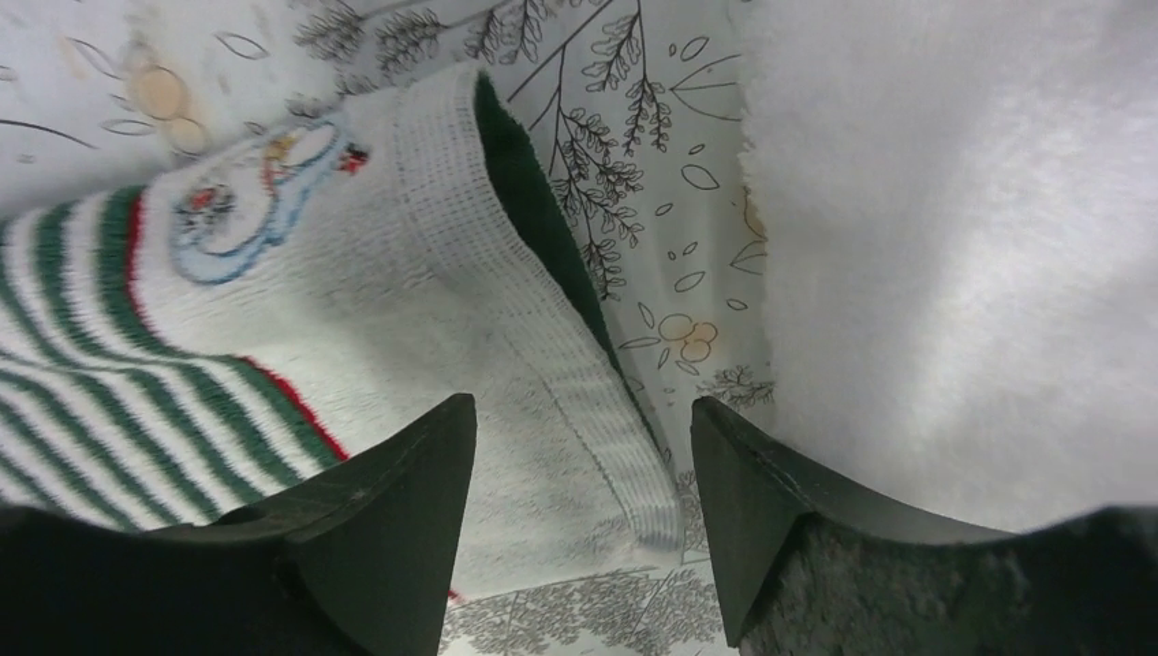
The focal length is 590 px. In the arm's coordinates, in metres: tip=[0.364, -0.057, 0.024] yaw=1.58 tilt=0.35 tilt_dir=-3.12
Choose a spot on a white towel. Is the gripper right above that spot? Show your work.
White towel: at (343, 294)
Where the gripper would land: (581, 381)
Error right in the image ≈ -0.049 m
Error up in the image ≈ 0.035 m
Image right, in the arm's axes = (cos(yaw), sin(yaw)) = (cos(1.58), sin(1.58)) = (-0.009, 1.000)
Image up, in the arm's axes = (-sin(yaw), cos(yaw)) = (-1.000, -0.009)
Move = error right × image right + error up × image up = -0.049 × (-0.009, 1.000) + 0.035 × (-1.000, -0.009) = (-0.035, -0.049) m
Target = tip + move = (0.364, -0.057) + (-0.035, -0.049) = (0.329, -0.106) m
Length of the move = √((-0.035)² + (-0.049)²) = 0.060 m
Lined up (within 0.02 m)? 0.060 ≥ 0.02, so no
